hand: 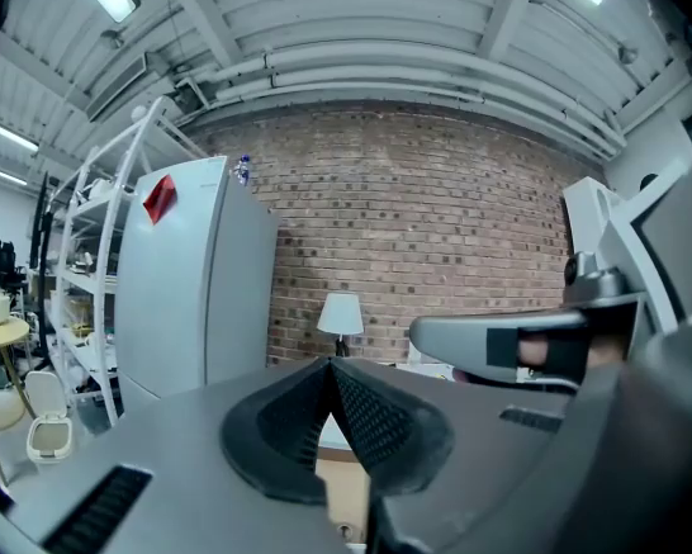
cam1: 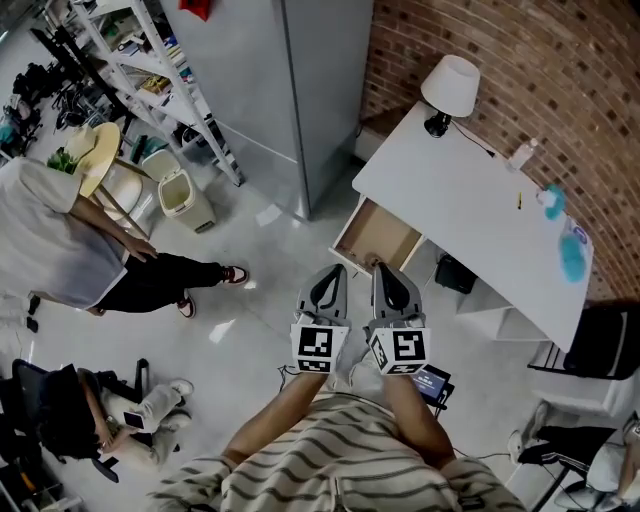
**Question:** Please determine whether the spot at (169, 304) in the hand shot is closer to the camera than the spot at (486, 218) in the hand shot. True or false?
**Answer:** true

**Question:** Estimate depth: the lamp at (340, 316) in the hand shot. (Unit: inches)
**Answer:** approximately 32.5 inches

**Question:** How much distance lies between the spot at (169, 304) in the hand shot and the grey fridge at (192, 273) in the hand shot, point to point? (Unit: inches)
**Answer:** approximately 5.5 inches

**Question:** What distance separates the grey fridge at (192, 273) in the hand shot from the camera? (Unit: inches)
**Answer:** approximately 18.2 inches

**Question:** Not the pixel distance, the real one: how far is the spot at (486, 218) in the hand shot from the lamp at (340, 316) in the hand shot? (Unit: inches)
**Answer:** approximately 41.6 inches

